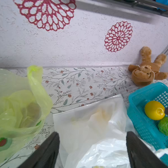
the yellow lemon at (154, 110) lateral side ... right
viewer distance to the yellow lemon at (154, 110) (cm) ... 42.3
